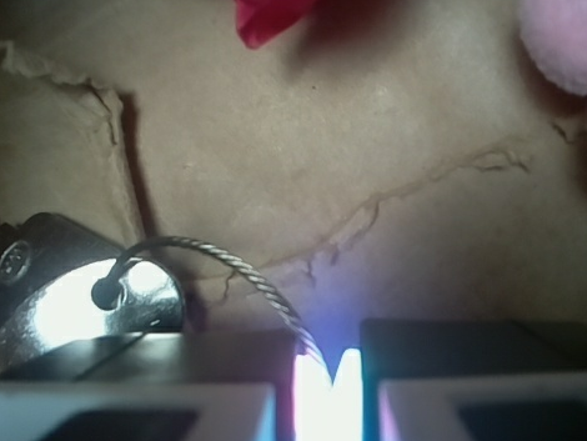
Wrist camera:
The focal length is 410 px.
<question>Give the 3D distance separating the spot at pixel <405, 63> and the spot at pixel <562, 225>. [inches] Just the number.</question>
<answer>1.6</answer>
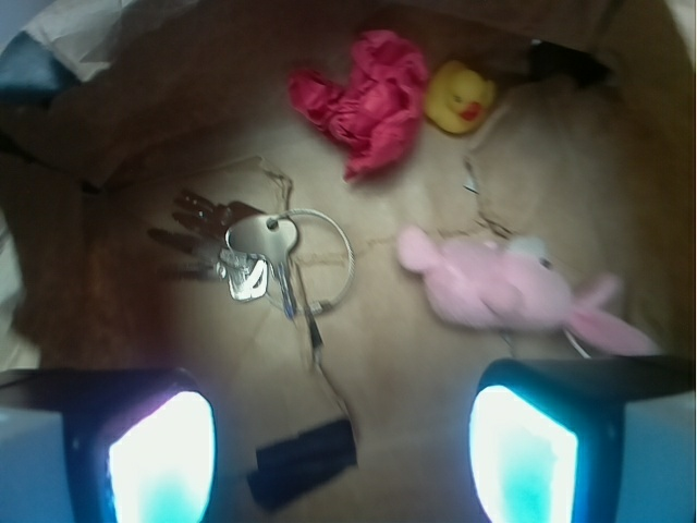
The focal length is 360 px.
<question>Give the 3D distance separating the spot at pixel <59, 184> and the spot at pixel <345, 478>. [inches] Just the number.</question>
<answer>7.3</answer>
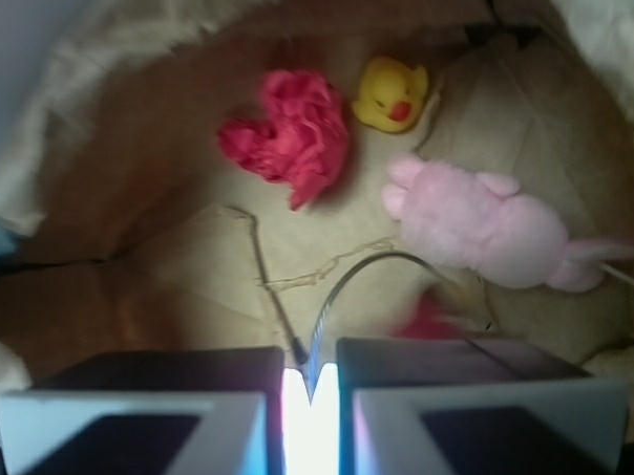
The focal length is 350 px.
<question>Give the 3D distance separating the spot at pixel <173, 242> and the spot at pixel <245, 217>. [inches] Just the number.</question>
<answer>1.9</answer>
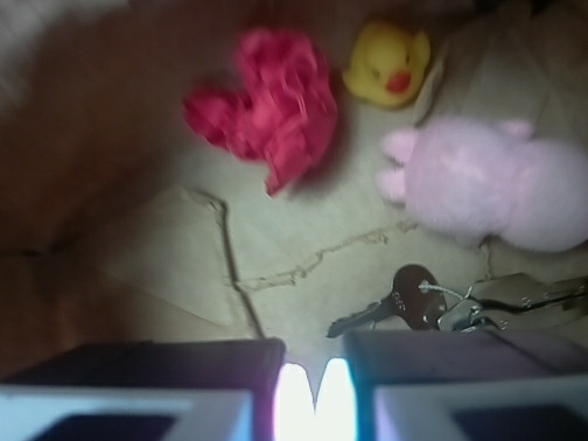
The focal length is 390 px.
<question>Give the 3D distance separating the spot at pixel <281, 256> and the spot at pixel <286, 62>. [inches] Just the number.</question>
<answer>3.2</answer>
